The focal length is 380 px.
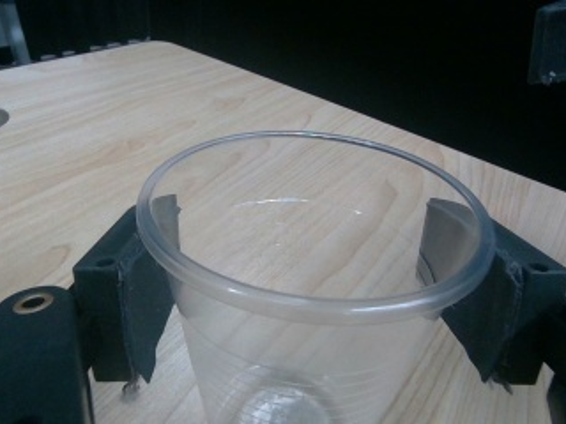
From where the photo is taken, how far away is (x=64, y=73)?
1.157 feet

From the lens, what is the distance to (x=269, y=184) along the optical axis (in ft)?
0.320

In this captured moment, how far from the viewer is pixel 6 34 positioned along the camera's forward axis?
1312 mm

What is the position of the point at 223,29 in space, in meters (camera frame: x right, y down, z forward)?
(-0.187, -0.576, 1.191)

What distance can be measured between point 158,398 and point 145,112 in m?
0.239

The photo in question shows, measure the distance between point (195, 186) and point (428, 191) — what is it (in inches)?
2.04

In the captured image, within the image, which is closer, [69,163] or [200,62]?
[69,163]

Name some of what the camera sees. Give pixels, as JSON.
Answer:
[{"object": "clear ribbed plastic cup", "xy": [315, 292]}]

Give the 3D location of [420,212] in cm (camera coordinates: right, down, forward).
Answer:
(3.0, 0.0, 8.6)

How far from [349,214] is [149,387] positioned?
10.1 centimetres

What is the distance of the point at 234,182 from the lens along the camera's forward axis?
3.69 inches

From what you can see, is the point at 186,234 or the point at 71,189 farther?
the point at 71,189

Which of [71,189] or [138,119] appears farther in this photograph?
[138,119]

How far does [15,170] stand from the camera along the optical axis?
228 mm

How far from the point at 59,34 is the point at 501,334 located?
2.352 m

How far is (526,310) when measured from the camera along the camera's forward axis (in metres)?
0.064

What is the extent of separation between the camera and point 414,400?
0.151 metres

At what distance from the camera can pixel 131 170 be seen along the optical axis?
0.801ft
